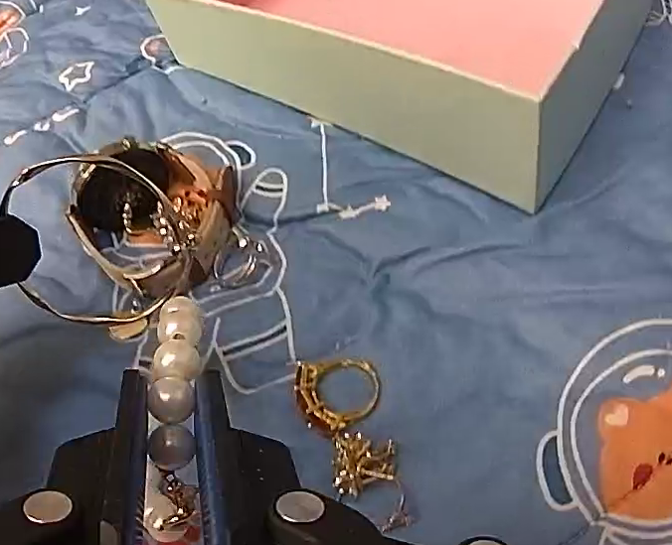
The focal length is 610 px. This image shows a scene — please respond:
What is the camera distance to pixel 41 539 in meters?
0.066

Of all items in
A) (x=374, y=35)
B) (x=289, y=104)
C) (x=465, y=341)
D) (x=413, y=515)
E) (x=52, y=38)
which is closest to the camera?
(x=413, y=515)

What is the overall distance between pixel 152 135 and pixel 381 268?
126mm

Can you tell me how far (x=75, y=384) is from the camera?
18.7cm

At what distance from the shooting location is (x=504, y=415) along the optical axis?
0.545ft

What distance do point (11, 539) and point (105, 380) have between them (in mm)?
127

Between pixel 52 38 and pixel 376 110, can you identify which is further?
pixel 52 38

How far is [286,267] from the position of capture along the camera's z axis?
0.676ft

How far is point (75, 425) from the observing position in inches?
6.98

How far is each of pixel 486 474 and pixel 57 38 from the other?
0.329 m

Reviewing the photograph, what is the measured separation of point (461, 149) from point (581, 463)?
0.105 meters

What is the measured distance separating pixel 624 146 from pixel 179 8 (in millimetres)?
194

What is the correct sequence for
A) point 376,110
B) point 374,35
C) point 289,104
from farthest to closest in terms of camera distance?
point 374,35 → point 289,104 → point 376,110

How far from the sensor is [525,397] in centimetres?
16.8

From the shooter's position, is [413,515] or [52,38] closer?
[413,515]

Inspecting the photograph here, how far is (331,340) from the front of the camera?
18.7 centimetres

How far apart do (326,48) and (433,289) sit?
9.0 centimetres

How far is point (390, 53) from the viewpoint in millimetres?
185

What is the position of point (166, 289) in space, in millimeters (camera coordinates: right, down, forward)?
(-58, 6, 204)

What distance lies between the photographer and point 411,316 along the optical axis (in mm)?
188

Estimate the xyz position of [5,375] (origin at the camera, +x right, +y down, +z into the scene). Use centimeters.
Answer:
(-11.4, 3.9, 19.1)

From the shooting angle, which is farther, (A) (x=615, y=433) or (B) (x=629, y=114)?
(B) (x=629, y=114)

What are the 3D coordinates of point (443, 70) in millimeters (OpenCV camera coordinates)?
(35, -59, 175)
